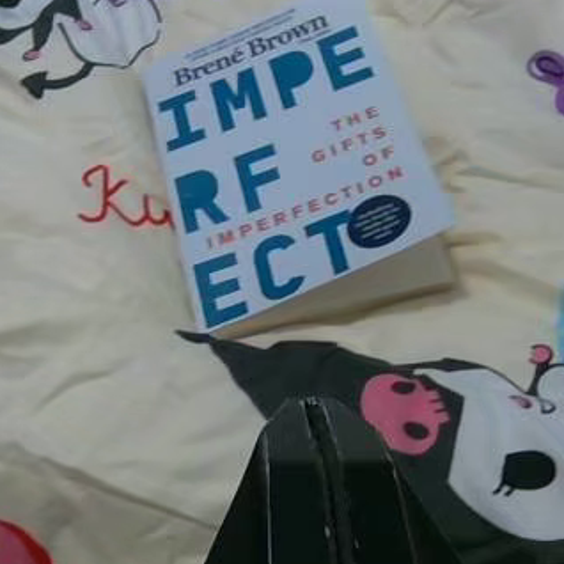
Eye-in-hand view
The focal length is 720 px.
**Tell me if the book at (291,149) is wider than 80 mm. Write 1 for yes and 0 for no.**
1

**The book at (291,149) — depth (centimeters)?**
roughly 40.3 cm

